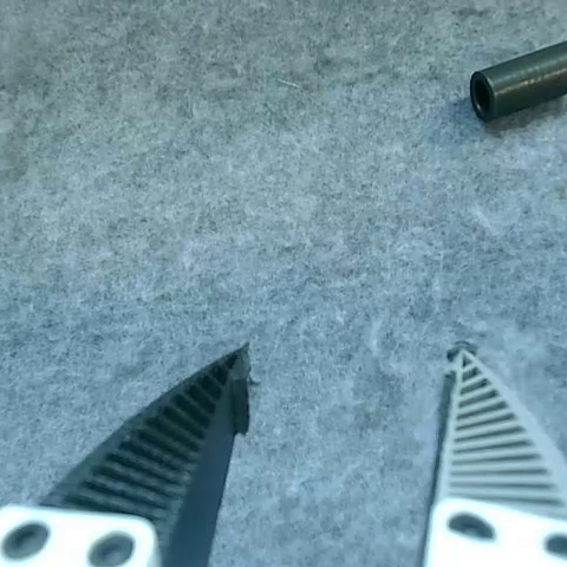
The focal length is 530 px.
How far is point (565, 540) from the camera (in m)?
0.069
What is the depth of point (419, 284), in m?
0.187
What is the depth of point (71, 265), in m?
0.203
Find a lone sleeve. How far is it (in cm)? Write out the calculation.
Pixel: (527, 79)
Endpoints: (520, 57), (536, 104)
Span in pixels = sqrt((536 - 520)^2 + (104 - 57)^2) = 50 px
Real span ≈ 1.7 cm
Depth = focal length * real span / span in pixels = 530 * 1.7 / 50 = 18.0 cm
